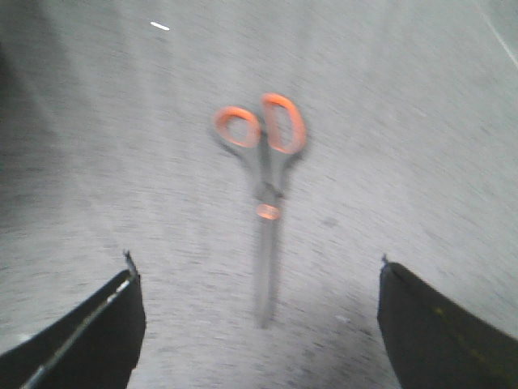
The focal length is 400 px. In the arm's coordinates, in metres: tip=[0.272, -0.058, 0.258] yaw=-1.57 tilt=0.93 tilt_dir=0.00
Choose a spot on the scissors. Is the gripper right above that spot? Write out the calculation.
Scissors: pixel (267, 157)
Where the gripper would land: (266, 371)
Offset right in the image ≈ 0.006 m
Offset up in the image ≈ 0.152 m
Image right, in the arm's axes = (cos(yaw), sin(yaw)) = (cos(-1.57), sin(-1.57)) = (0.001, -1.000)
Image up, in the arm's axes = (-sin(yaw), cos(yaw)) = (1.000, 0.001)
Move = offset right · image right + offset up · image up = 0.006 · (0.001, -1.000) + 0.152 · (1.000, 0.001) = (0.152, -0.006) m
Goal = tip + move = (0.272, -0.058) + (0.152, -0.006) = (0.424, -0.064) m
Distance to move = √(0.152² + (-0.006)²) = 0.152 m
Lined up (within 0.02 m)? 0.152 ≥ 0.02, so no
